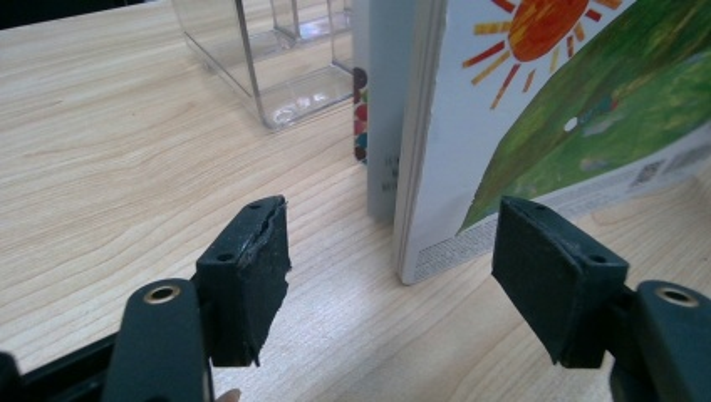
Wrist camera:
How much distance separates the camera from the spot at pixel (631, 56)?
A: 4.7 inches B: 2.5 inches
A
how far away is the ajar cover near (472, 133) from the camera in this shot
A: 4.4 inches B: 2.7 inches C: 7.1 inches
A
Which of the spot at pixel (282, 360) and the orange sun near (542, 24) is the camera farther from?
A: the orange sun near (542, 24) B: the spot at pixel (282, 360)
B
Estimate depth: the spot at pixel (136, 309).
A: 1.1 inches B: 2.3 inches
B
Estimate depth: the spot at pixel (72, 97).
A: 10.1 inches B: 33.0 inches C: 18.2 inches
A
